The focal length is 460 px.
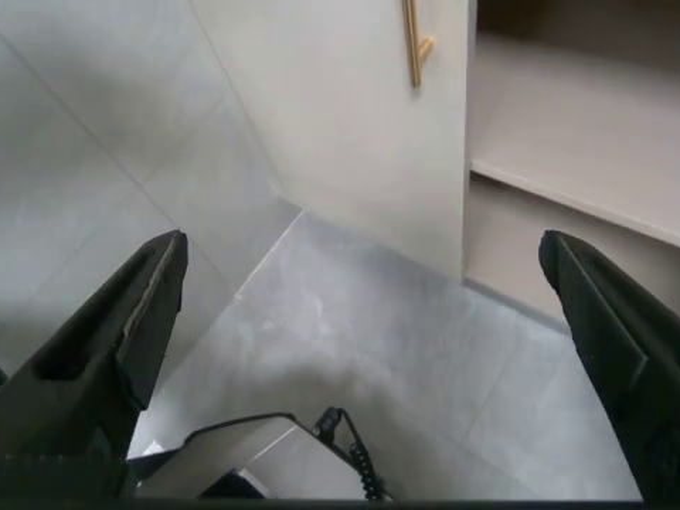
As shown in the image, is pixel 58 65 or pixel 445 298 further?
pixel 445 298

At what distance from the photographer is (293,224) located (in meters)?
1.05

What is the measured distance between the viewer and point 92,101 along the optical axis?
592 mm

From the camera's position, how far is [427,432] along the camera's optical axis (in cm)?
82.0

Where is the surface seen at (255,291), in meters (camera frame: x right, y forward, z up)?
(-0.184, 1.026, -0.079)

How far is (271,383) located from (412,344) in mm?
290

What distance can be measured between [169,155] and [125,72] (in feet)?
0.47

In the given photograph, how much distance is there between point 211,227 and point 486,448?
0.62 metres

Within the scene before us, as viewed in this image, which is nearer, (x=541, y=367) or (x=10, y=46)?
(x=10, y=46)

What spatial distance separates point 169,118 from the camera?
2.214 feet

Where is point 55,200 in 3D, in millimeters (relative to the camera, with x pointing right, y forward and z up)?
(-375, 610, 72)

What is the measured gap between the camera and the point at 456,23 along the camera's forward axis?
1.142ft

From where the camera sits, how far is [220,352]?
98.6 centimetres

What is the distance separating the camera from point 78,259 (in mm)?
679

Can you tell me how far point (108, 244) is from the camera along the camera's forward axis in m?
0.71

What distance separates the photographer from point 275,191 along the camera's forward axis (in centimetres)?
95.0

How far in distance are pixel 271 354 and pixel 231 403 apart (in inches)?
4.80

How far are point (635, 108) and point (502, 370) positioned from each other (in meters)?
0.47

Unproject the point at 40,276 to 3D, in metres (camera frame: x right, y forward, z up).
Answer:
(-0.421, 0.649, -0.031)

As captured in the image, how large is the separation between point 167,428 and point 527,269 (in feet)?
2.51
